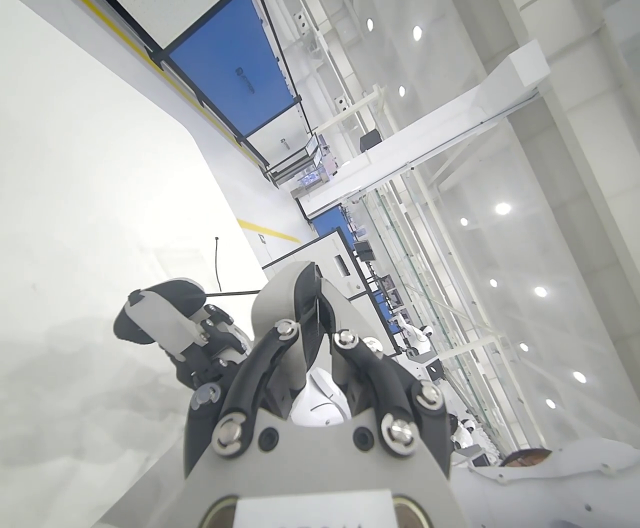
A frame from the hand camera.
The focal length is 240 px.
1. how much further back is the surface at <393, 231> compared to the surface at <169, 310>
About 4.76 m.
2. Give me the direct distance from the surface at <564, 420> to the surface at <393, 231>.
That's roughly 4.33 m.
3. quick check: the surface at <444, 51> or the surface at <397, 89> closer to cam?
The surface at <444, 51> is in front.
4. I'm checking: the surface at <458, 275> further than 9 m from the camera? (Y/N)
N
